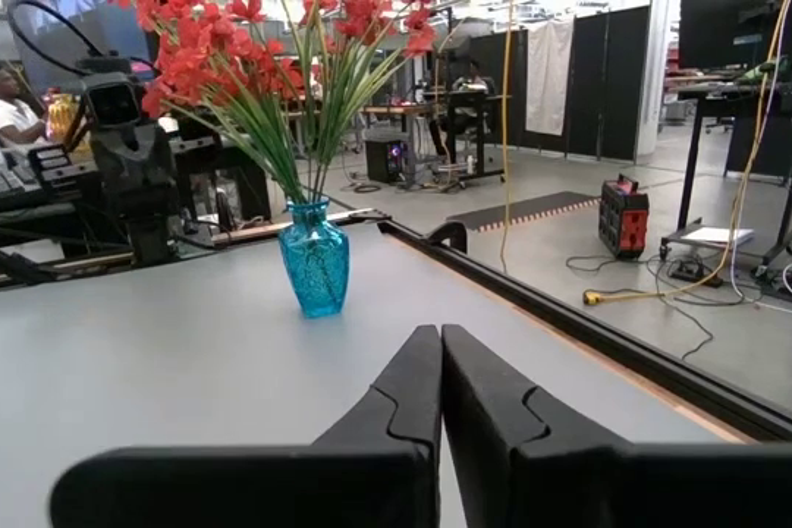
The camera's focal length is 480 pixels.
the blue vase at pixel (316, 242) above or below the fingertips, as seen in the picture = above
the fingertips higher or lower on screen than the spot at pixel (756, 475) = higher
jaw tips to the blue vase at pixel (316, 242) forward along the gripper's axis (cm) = 40.0
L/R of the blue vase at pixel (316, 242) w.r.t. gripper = left
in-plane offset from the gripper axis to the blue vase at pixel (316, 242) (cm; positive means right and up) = (-9.8, -10.2)
